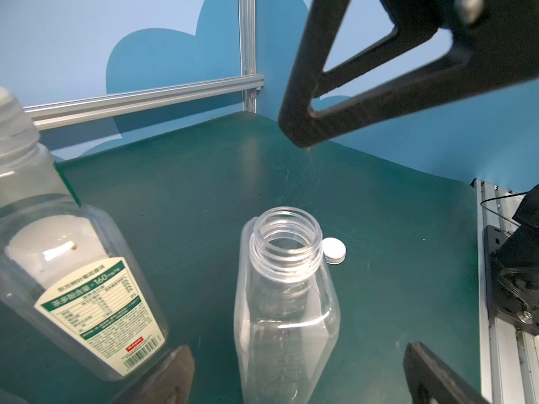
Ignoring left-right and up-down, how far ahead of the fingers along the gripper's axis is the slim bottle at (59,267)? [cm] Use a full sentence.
In the gripper's forward direction, the gap from the tips to the slim bottle at (59,267) measures 3.3 centimeters.
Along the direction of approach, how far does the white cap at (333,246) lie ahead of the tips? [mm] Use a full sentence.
The remaining forward travel before the fingers are even with the white cap at (333,246) is 210 millimeters.
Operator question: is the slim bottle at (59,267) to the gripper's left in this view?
yes
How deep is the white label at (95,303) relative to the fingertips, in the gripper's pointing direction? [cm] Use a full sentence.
The along-axis distance from the fingertips to the white label at (95,303) works out to 4.1 centimeters.
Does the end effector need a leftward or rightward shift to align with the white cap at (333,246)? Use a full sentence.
With the gripper as reference, the white cap at (333,246) sits to the right.
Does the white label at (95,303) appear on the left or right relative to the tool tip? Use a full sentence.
Compared with the jaws, the white label at (95,303) is off to the left.
